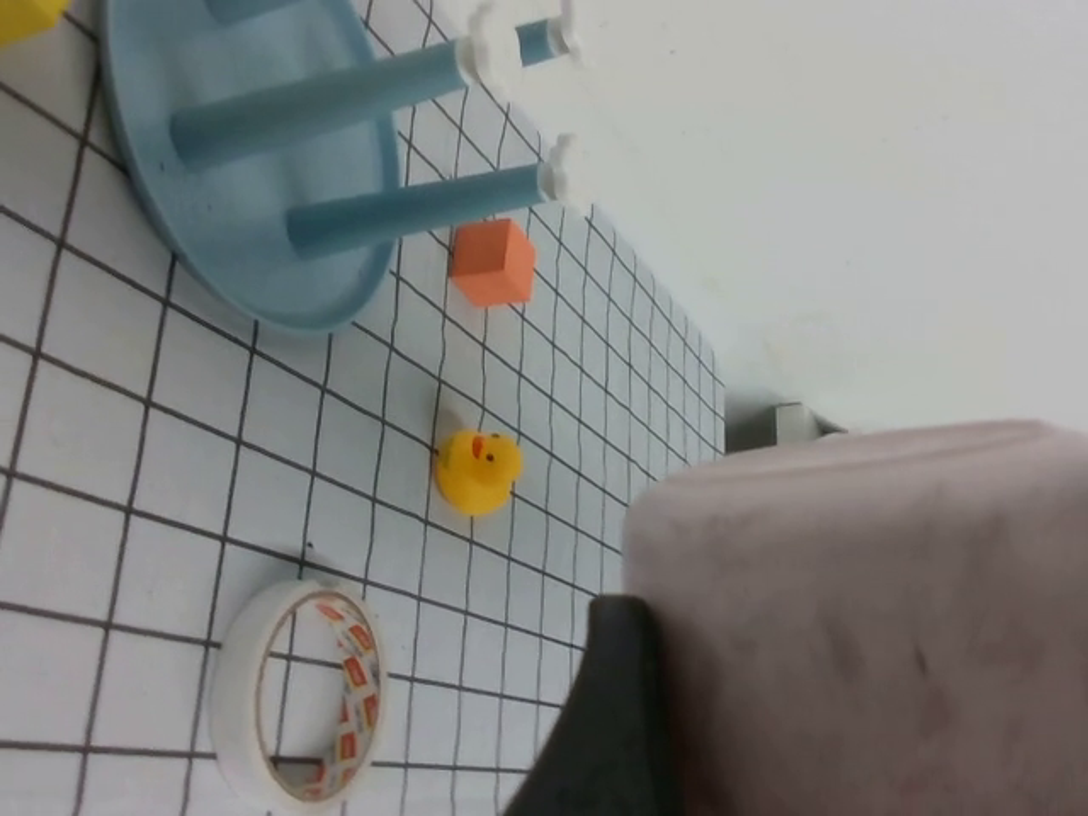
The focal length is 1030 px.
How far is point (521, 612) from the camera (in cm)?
62.3
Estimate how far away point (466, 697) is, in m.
0.556
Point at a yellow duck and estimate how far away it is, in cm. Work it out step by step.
Pixel: (478, 466)
Edges: (436, 472), (519, 472)
Span in pixels = 519 - 436 = 83 px
True span ≈ 4.4 cm
Distance = focal length × true span / span in pixels = 1030 × 4.4 / 83 = 54.6 cm
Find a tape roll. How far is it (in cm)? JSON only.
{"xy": [240, 743], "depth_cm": 38.4}
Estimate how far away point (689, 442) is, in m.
0.964
